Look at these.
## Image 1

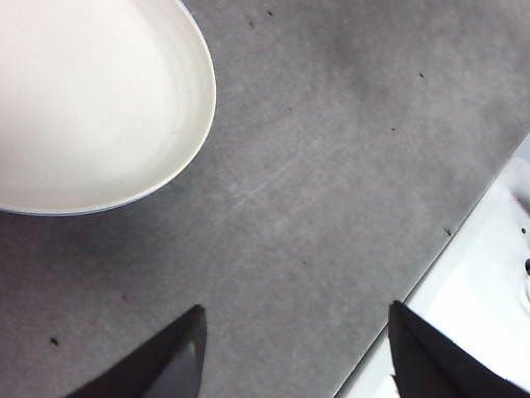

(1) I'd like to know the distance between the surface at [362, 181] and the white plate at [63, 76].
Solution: 23.4 cm
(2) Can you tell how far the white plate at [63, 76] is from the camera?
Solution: 31.4 cm
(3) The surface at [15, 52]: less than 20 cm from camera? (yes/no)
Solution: no
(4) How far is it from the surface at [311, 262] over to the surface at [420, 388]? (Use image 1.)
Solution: 26.0 cm
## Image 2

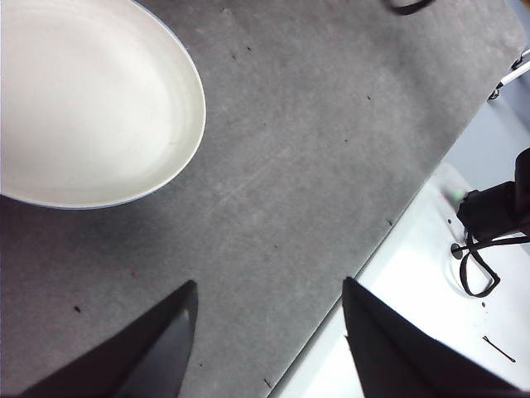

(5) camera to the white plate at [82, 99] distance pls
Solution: 30.4 cm
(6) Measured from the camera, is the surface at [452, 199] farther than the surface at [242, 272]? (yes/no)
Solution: yes
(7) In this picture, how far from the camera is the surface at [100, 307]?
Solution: 27.2 cm
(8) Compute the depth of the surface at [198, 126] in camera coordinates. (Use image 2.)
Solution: 31.2 cm
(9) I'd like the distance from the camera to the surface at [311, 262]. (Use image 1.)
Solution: 35.3 cm
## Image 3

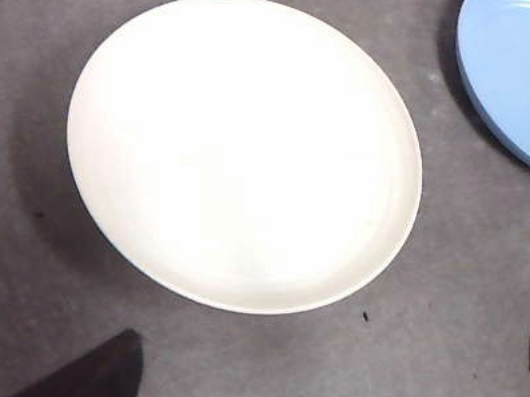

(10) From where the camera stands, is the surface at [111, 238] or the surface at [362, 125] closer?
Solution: the surface at [111, 238]
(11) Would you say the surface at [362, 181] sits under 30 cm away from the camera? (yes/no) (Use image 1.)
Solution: no
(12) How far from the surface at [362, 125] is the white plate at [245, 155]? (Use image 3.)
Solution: 8.2 cm
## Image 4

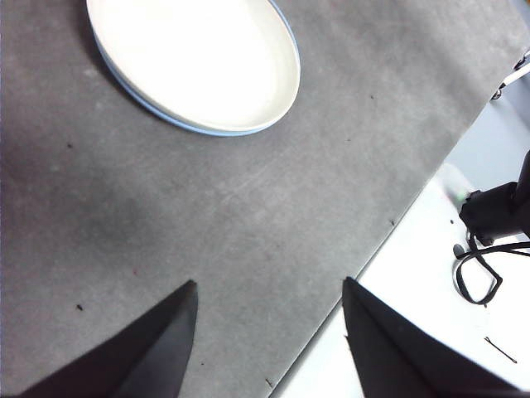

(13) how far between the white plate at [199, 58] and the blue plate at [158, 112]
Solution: 8.4 cm
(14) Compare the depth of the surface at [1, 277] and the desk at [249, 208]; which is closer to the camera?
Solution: the surface at [1, 277]
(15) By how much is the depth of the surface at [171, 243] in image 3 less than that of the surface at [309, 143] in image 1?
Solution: 5.1 cm
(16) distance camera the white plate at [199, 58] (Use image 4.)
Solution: 36.9 cm
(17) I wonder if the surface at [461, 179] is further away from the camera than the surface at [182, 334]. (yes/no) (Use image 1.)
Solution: yes
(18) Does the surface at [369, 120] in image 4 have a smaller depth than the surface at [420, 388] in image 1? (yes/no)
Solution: no
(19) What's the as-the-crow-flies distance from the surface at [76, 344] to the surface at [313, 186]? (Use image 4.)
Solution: 24.9 cm
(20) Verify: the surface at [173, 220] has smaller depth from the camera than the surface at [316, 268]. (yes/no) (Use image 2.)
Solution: yes
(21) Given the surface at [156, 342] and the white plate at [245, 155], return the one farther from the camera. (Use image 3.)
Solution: the white plate at [245, 155]
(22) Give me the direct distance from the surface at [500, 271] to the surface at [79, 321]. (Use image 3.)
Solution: 25.3 cm
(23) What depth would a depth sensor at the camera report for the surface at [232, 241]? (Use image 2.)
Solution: 33.4 cm
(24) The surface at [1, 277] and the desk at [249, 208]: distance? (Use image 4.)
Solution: 19.3 cm
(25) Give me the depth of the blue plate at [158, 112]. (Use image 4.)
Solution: 32.2 cm
